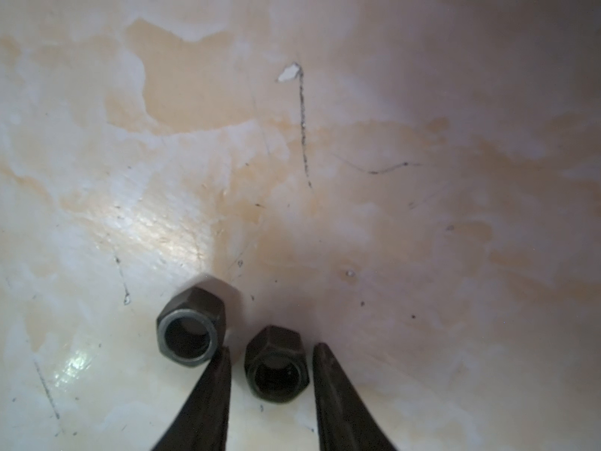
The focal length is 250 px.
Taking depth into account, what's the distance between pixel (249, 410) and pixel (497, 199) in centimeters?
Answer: About 11.7 cm
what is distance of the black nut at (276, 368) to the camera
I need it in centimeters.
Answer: About 9.5 cm
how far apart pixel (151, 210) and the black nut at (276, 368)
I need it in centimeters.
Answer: About 7.0 cm
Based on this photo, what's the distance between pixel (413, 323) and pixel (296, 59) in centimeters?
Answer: About 9.5 cm
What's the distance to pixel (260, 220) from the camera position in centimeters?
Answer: About 8.5 cm
